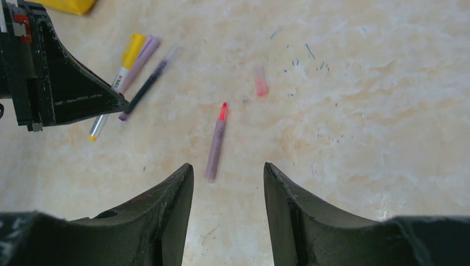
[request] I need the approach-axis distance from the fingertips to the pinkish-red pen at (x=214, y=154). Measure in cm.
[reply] Roughly 9.5 cm.
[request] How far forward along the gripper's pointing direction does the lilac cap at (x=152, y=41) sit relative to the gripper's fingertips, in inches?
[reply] Looks like 10.8 in.
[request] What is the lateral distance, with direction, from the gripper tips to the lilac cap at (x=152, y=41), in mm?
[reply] 125 mm left, more or less.
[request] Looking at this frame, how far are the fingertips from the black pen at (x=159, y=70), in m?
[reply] It's 0.271 m.
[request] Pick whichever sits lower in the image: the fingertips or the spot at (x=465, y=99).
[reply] In the image, the fingertips appear lower than the spot at (x=465, y=99).
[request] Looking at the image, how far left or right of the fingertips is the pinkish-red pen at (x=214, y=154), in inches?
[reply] 0.8 in left, roughly.
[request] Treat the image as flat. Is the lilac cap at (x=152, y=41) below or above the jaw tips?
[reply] In the image, the lilac cap at (x=152, y=41) is above the jaw tips.
